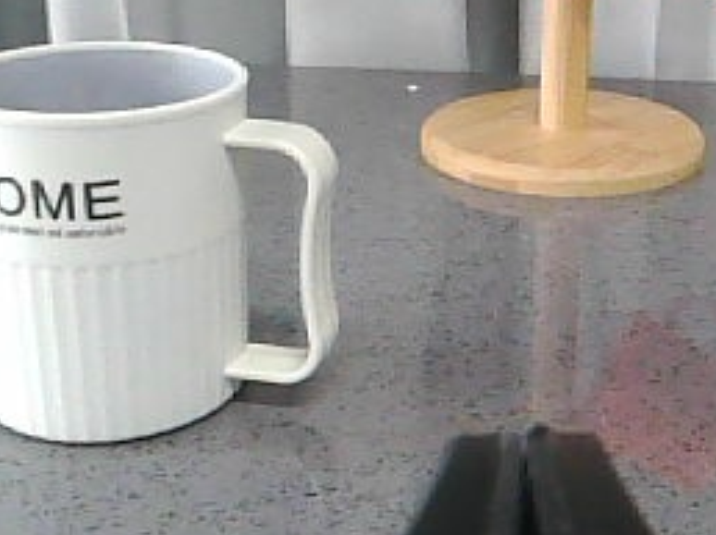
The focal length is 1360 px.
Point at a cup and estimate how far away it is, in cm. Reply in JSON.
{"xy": [92, 178], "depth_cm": 34.9}
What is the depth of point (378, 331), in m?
0.453
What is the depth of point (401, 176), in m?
0.600
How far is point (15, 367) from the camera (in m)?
0.373
